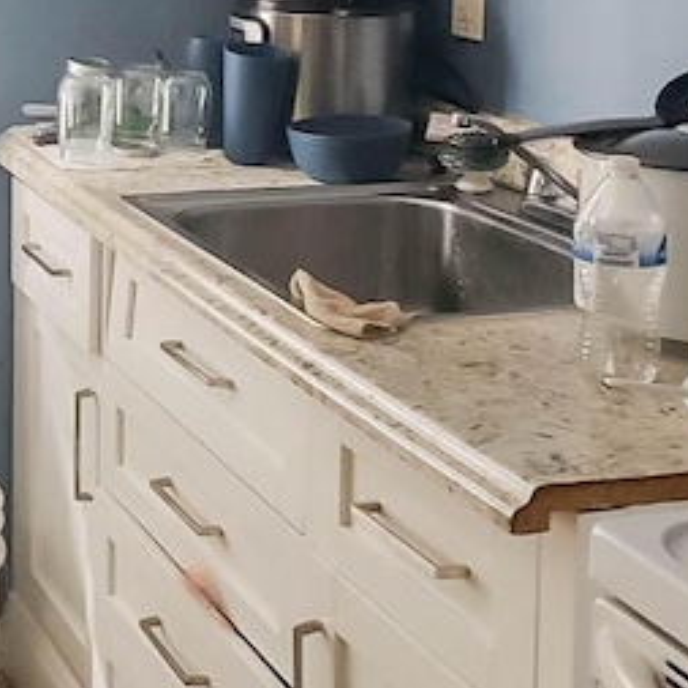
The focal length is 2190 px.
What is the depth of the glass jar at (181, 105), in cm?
318.4
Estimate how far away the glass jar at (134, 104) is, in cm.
312.7
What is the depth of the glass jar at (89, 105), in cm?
312.5
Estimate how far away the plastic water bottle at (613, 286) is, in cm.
203.7
